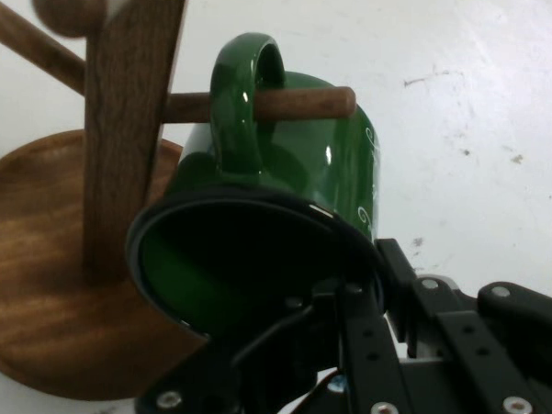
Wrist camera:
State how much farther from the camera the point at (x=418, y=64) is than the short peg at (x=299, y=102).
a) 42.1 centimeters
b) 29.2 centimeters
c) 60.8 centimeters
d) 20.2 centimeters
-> b)
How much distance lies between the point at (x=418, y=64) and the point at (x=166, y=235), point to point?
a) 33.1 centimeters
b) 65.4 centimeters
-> a)
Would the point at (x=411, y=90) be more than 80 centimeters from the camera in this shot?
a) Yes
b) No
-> b)
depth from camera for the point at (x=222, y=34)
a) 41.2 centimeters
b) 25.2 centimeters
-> a)
